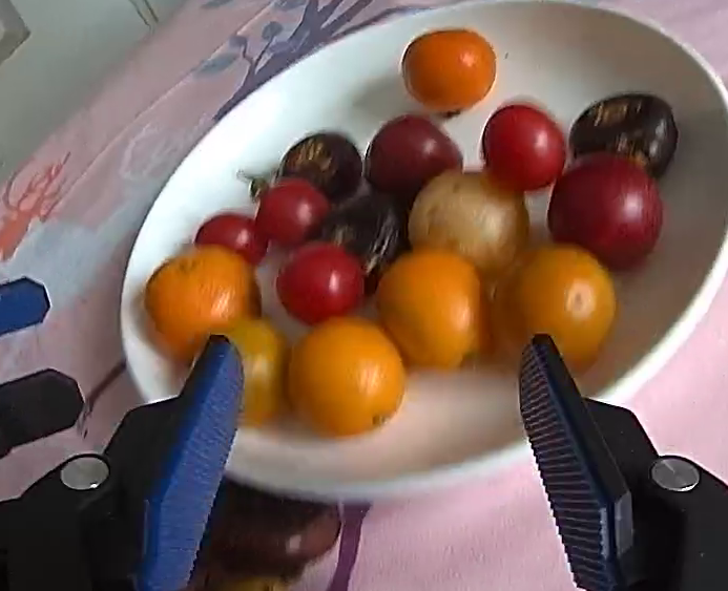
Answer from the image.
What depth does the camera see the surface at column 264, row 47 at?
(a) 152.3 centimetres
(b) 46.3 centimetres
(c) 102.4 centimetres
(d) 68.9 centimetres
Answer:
(b) 46.3 centimetres
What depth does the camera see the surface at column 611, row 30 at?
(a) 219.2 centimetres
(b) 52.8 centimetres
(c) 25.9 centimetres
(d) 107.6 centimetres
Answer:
(c) 25.9 centimetres
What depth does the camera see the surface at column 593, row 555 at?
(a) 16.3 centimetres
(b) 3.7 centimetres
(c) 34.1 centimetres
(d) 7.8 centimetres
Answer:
(d) 7.8 centimetres
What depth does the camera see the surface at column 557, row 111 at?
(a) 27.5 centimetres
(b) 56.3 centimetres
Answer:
(a) 27.5 centimetres
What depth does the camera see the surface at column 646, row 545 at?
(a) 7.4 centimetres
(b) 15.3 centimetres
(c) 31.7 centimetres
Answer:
(a) 7.4 centimetres
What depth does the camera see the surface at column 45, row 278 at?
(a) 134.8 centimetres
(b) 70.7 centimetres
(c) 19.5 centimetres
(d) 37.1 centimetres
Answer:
(d) 37.1 centimetres
